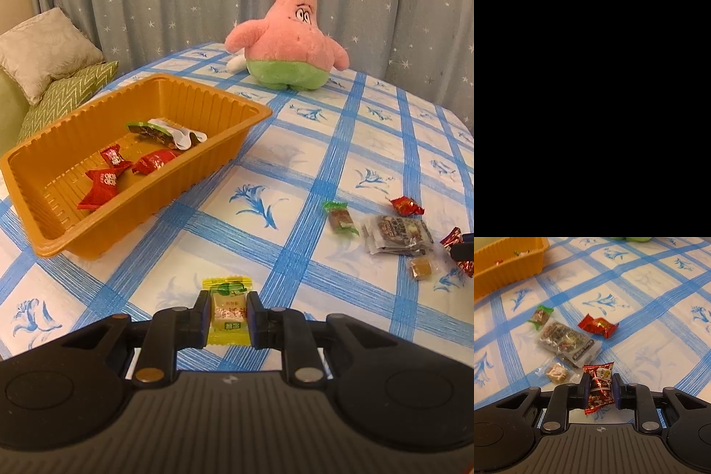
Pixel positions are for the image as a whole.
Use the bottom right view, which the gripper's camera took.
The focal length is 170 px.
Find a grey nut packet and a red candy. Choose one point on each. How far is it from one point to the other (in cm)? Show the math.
Grey nut packet: at (567, 343), depth ~ 19.8 cm
Red candy: at (599, 326), depth ~ 21.6 cm
Difference in the image plane ~ 4.3 cm
Depth difference = 21.6 - 19.8 = 1.8 cm
Distance = sqrt(difference in the image plane**2 + depth difference**2) = sqrt(4.3**2 + 1.8**2) = 4.7 cm
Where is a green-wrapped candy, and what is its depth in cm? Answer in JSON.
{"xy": [540, 317], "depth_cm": 24.1}
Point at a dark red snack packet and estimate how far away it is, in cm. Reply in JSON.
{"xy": [600, 388], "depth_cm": 13.2}
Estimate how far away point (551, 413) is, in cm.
6.6
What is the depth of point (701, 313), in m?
0.241
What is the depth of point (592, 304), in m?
0.268
